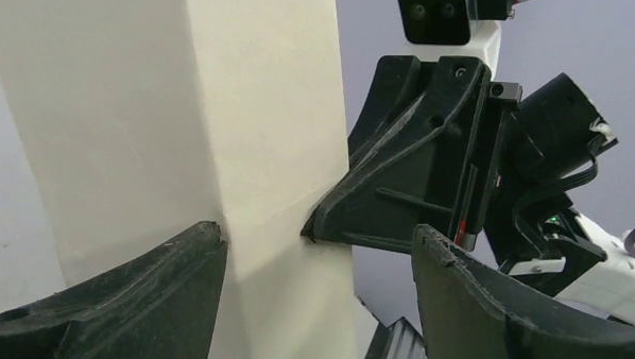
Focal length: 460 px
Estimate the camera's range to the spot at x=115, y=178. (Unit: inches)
Roughly 5.9 inches.
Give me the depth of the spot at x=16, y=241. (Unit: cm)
The camera is 48.1 centimeters from the spot at x=16, y=241.
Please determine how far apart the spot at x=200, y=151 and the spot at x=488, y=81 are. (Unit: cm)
My estimate is 15.7 centimeters.
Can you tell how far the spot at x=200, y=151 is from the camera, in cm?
13.8 centimeters from the camera.
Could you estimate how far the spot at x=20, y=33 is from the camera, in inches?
Close to 5.4 inches.
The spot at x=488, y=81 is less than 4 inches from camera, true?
no
